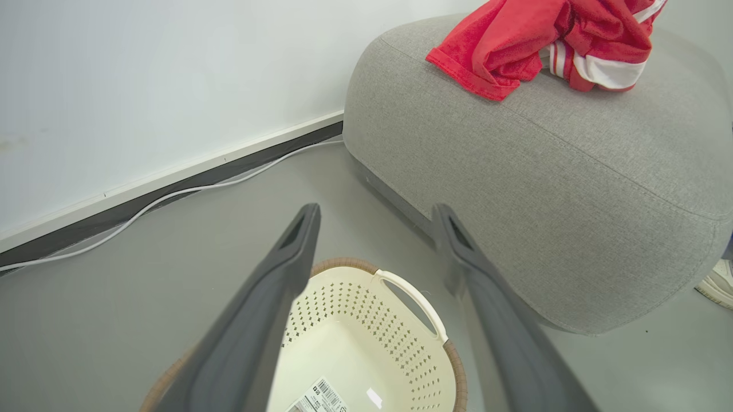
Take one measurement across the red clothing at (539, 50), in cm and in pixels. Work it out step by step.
Real size ≈ 22.8 cm
Edges: (431, 50), (650, 50)
Size in pixels = 650 − 431 = 219 px
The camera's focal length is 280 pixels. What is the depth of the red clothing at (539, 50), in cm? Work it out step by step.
Distance from the camera = focal length × real size ÷ size in pixels = 280 × 22.8 ÷ 219 = 29.2 cm
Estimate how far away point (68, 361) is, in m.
0.327
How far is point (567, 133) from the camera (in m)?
0.296
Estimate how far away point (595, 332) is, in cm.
34.0
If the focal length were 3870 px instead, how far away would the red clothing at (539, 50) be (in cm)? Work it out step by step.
Distance from the camera = focal length × real size ÷ size in pixels = 3870 × 22.8 ÷ 219 = 402.9 cm
